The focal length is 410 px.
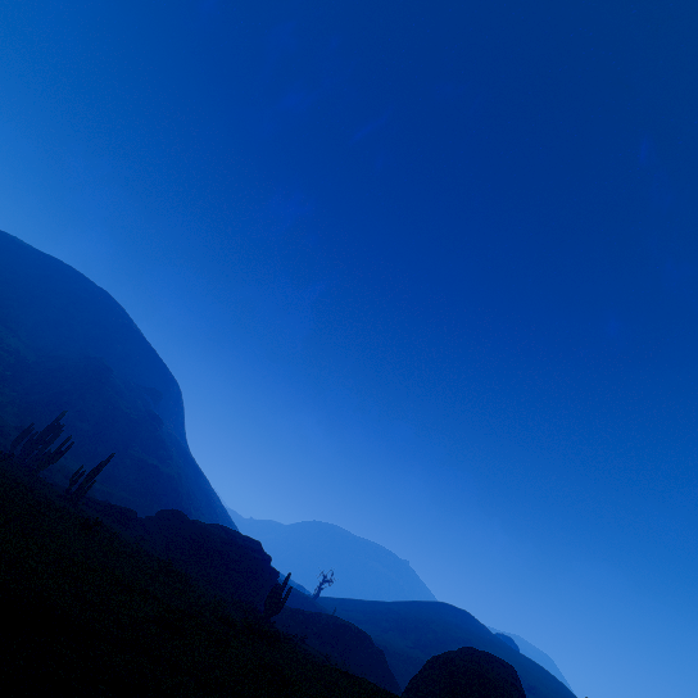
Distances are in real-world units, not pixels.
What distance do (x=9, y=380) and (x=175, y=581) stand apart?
6685 centimetres

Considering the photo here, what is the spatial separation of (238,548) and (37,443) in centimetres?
1958

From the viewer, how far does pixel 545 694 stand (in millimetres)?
65126

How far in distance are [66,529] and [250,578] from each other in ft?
94.5

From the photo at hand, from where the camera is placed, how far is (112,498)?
58026mm

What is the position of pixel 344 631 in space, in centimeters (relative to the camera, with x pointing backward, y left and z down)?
(-4143, 40, 2898)

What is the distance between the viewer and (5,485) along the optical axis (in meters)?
14.1

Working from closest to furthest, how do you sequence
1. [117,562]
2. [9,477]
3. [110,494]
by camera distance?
[117,562] → [9,477] → [110,494]

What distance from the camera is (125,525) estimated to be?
3455 cm

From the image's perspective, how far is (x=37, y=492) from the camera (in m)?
20.0

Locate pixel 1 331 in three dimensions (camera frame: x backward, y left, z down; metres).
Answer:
(-73.93, 62.07, -3.01)

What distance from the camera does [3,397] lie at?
6020cm

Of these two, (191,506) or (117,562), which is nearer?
(117,562)

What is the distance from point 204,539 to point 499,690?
26.0 meters

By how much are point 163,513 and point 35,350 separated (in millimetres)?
60272

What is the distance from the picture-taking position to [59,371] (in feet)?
248

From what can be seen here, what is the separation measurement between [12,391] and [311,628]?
57007mm

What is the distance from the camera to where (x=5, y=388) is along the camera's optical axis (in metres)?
62.5

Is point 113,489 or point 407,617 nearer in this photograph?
point 113,489

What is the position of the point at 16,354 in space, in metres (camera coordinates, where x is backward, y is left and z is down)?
(-71.32, 57.52, 1.08)

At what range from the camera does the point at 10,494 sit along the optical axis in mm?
12532

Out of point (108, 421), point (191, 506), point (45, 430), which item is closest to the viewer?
point (45, 430)

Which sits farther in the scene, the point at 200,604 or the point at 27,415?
the point at 27,415
